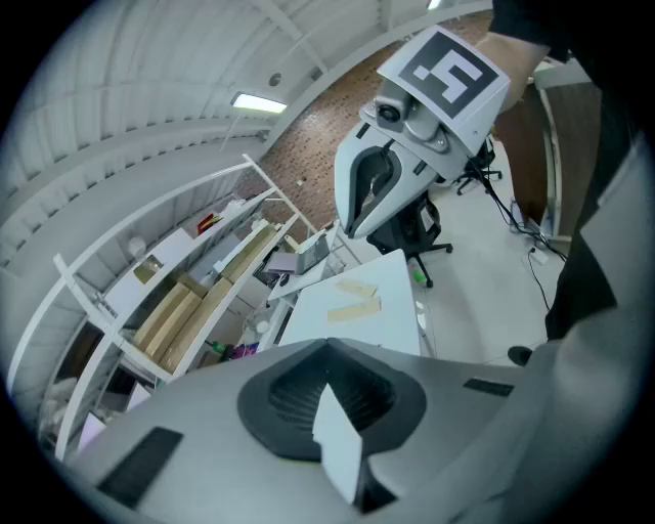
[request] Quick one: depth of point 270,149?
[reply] I'd say 3.54 m.
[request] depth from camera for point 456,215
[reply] Roughly 1.81 m.
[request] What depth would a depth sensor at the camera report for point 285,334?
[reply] It's about 0.68 m away.
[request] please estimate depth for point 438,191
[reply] About 2.48 m from the camera.
